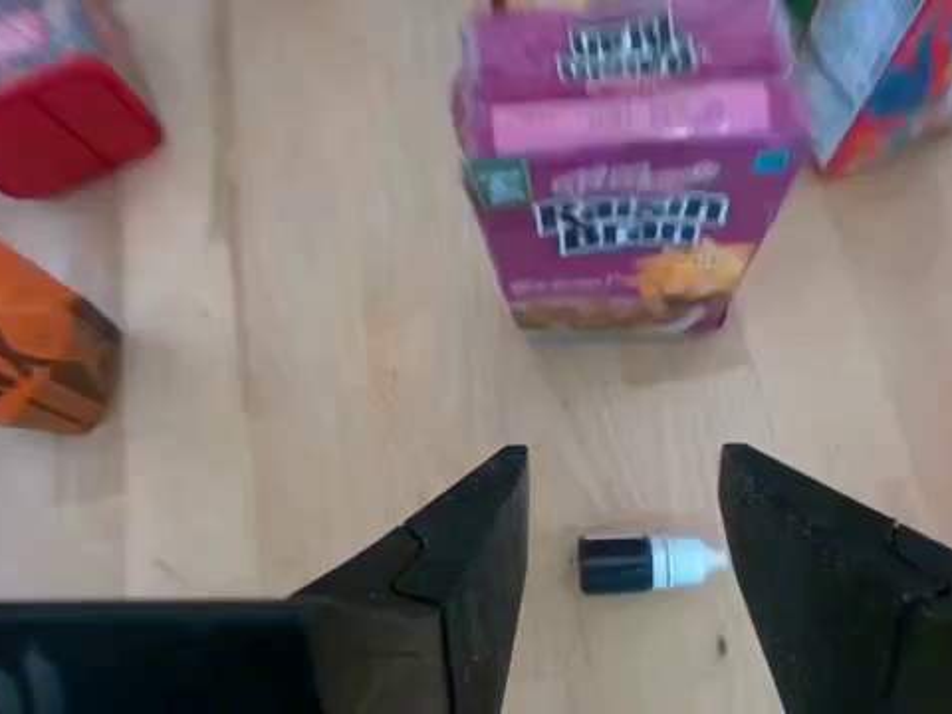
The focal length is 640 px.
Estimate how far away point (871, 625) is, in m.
0.063
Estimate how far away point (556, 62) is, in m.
0.136
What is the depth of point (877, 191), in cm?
25.6
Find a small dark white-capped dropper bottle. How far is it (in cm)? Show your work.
Pixel: (629, 564)
Edge pixels: (652, 536), (654, 589)
Size in the image = √((654 − 652)² + (589 − 536)²) = 53 px
Actual size ≈ 1.7 cm
Depth = focal length × actual size / size in the image = 640 × 1.7 / 53 = 20.5 cm
